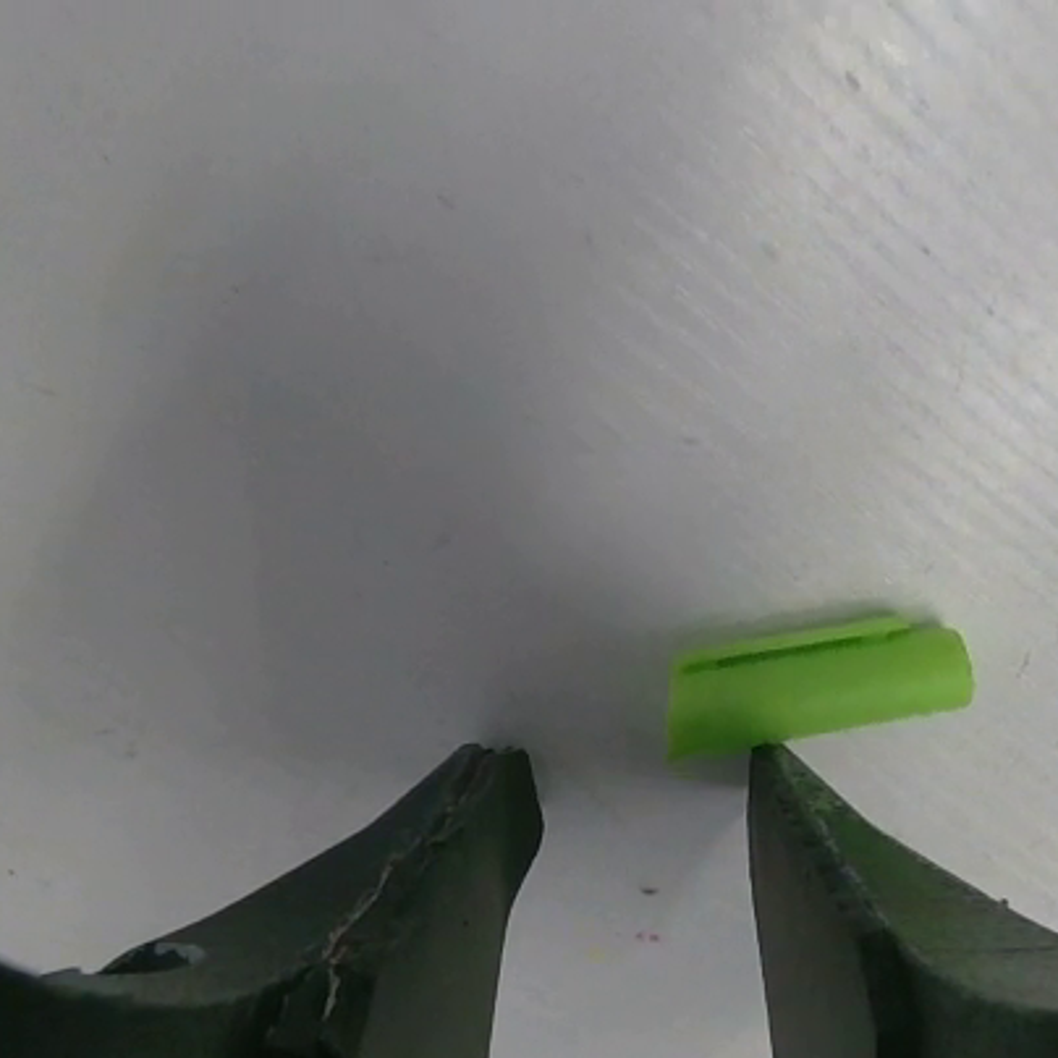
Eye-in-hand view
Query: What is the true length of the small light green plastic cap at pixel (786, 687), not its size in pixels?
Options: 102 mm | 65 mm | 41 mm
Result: 41 mm
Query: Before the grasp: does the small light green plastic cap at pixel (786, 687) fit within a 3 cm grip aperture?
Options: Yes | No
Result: Yes
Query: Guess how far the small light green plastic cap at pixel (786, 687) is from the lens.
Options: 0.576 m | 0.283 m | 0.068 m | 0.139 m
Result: 0.139 m
